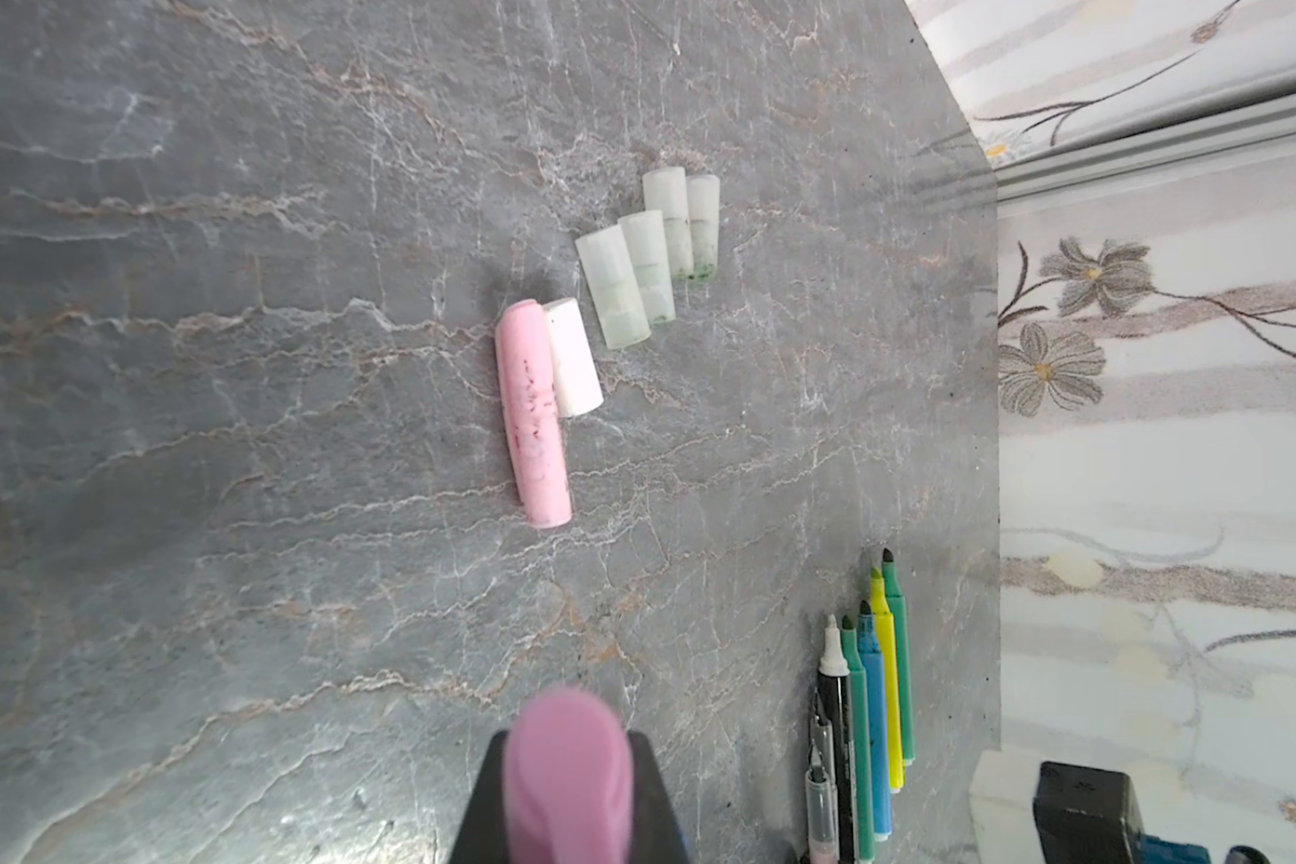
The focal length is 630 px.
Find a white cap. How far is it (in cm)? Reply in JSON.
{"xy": [573, 357], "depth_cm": 18.2}
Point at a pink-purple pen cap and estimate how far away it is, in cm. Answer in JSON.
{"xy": [568, 783], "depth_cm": 7.3}
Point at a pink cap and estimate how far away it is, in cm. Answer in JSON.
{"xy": [535, 415], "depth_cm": 16.9}
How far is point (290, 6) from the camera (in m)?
0.14
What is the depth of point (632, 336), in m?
0.20
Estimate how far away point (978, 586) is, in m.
0.56
